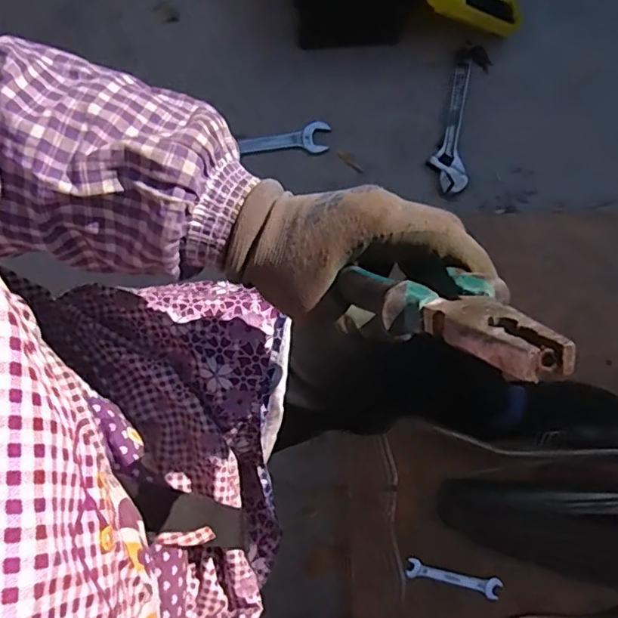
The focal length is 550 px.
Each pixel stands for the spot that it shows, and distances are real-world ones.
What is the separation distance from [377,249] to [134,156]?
0.141 m

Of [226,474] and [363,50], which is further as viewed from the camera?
[363,50]

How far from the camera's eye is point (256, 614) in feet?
1.500

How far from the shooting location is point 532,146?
1013 millimetres

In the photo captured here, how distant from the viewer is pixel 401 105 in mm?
1020

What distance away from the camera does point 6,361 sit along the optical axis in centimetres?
16.6

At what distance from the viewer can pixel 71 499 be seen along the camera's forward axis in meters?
0.187

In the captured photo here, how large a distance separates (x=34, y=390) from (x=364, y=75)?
0.992 metres

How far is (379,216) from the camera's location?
0.965 ft

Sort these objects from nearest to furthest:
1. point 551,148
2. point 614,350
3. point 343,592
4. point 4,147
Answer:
point 4,147, point 343,592, point 614,350, point 551,148

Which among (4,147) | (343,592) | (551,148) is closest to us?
(4,147)

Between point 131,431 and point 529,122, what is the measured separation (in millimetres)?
939

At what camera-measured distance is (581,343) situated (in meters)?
0.911

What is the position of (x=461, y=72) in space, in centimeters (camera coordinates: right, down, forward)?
(28.6, -44.5, 103.8)

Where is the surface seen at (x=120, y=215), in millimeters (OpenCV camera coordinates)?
(-109, -54, 319)

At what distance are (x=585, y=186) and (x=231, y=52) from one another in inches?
27.57

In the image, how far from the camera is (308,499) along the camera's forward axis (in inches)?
34.14

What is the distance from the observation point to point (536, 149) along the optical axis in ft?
3.325

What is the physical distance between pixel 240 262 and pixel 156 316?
0.171 meters

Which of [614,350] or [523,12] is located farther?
[523,12]

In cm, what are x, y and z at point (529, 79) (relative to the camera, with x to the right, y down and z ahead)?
(41.8, -43.5, 104.7)

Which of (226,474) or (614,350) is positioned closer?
(226,474)

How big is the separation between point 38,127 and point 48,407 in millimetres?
183
